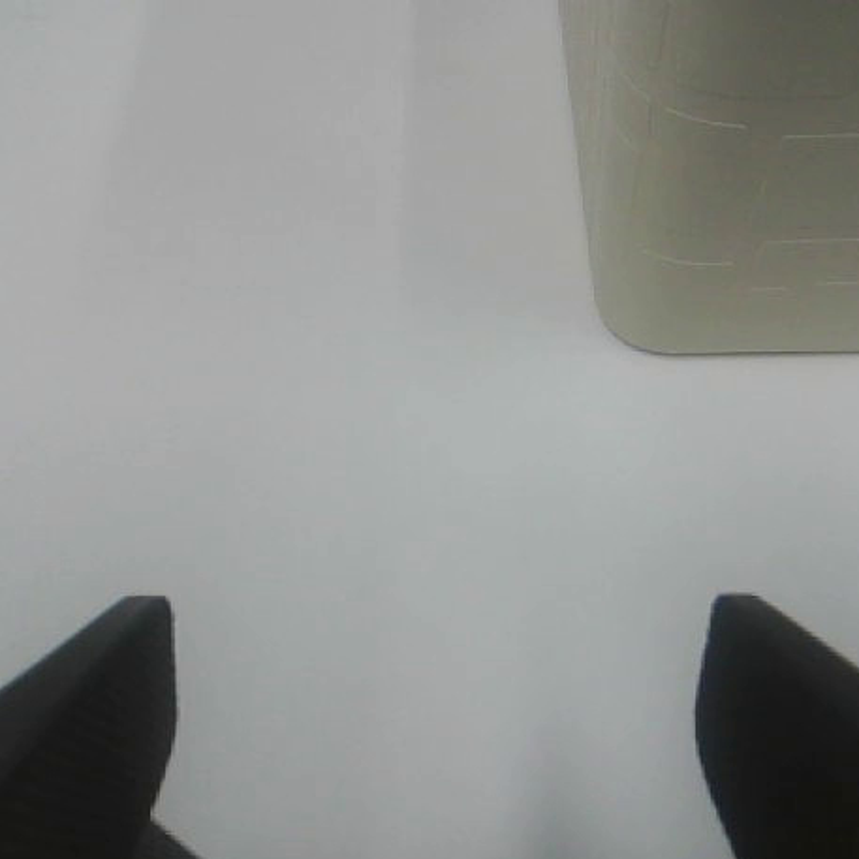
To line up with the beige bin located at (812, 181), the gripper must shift right.
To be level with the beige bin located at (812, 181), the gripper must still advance 8.7 in.
